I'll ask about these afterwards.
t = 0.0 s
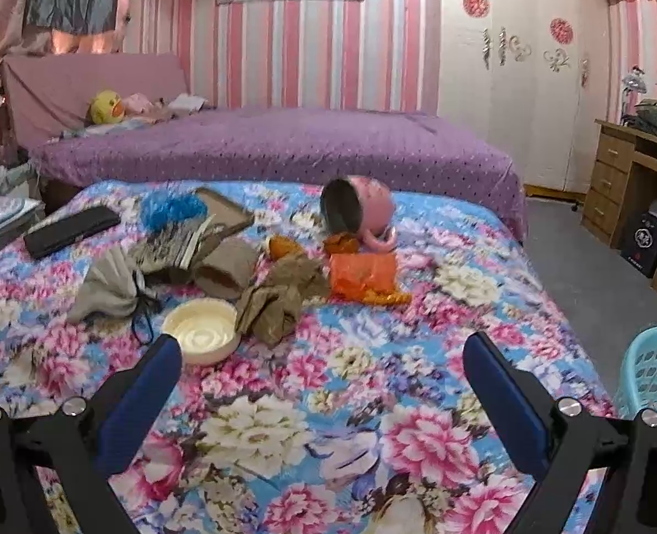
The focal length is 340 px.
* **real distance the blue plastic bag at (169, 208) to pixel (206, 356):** 222 millimeters.
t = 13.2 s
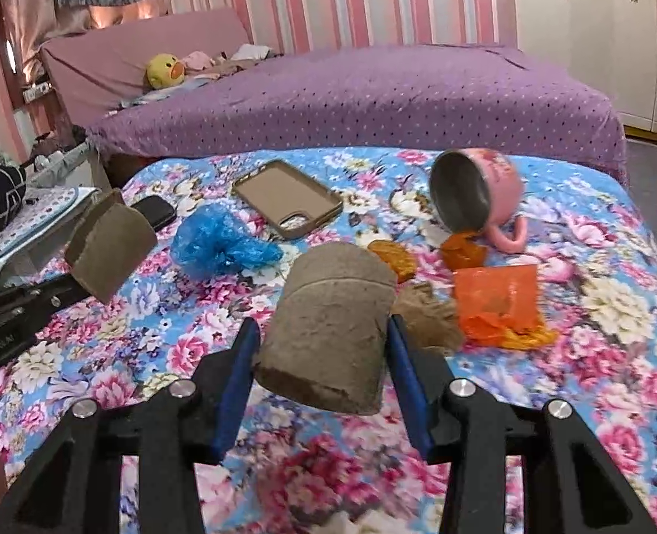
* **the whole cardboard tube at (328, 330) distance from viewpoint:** 111 millimeters.
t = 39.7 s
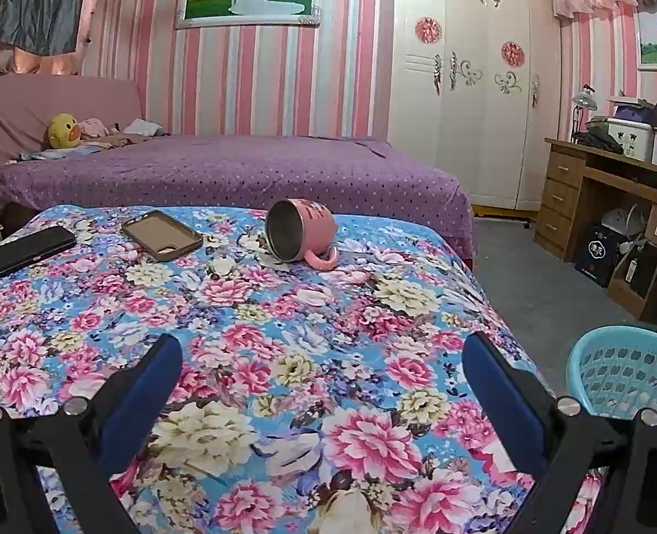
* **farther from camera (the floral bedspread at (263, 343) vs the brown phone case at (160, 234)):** The brown phone case.
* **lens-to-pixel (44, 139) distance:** 1407 millimeters.
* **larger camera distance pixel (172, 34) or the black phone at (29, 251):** Pixel (172, 34).
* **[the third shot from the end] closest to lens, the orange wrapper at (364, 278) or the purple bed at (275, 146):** The orange wrapper.
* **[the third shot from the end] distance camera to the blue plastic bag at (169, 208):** 372 millimeters.
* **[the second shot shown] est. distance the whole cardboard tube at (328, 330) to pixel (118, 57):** 2084 millimeters.
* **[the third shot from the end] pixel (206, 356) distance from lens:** 226 millimeters.
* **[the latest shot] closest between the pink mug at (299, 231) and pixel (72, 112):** The pink mug at (299, 231).
